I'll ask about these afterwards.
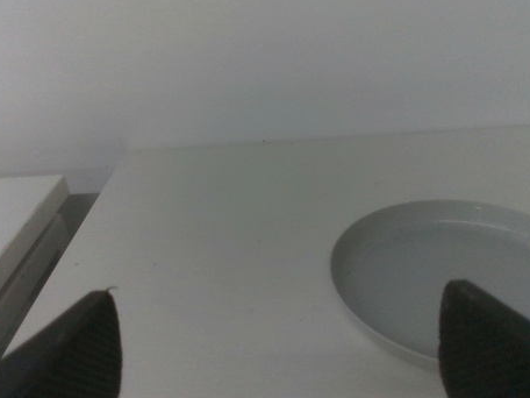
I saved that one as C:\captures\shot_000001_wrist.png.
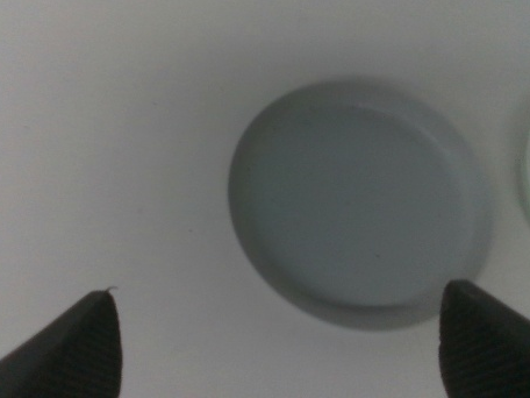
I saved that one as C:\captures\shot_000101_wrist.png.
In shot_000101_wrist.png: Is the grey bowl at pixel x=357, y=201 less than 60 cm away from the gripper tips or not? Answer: Yes.
